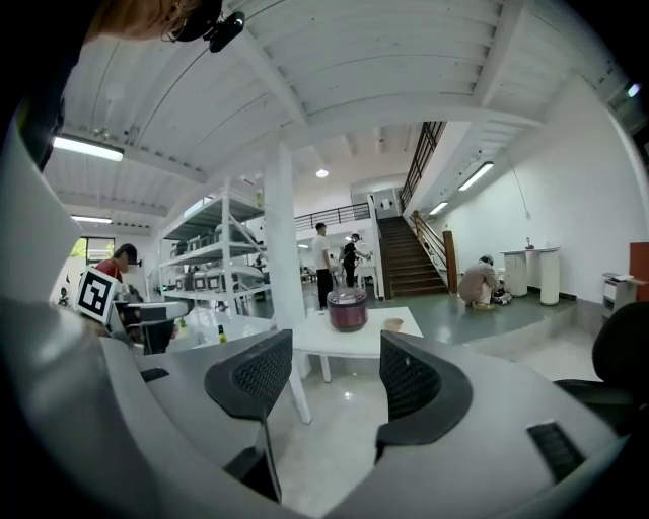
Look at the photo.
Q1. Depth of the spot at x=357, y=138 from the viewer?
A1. ~5.84 m.

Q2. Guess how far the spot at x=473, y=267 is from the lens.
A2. ~1.71 m.

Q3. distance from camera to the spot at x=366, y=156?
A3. ~7.00 m.

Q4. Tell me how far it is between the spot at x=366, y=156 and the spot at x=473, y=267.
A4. ~7.56 m.

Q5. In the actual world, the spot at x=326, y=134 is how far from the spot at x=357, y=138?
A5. ~6.07 m.

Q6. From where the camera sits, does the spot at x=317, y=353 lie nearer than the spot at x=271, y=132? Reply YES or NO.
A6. YES.

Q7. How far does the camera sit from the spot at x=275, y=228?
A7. ~1.44 m.

